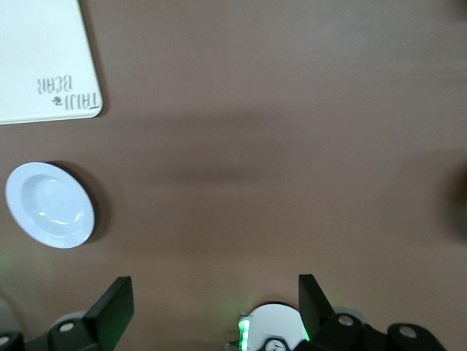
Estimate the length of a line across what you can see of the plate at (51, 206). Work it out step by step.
Actual size ≈ 21.9 cm
Edges: (14, 170), (85, 240)
Size in the image = sqrt((85 - 14)^2 + (240 - 170)^2) = 100 px
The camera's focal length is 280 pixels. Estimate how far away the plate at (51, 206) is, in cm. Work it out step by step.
Depth = focal length * actual size / size in the image = 280 * 21.9 / 100 = 61.3 cm
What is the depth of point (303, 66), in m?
0.485
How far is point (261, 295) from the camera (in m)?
0.675
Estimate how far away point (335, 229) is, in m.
0.583
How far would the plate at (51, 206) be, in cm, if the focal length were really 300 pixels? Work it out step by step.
Depth = focal length * actual size / size in the image = 300 * 21.9 / 100 = 65.7 cm
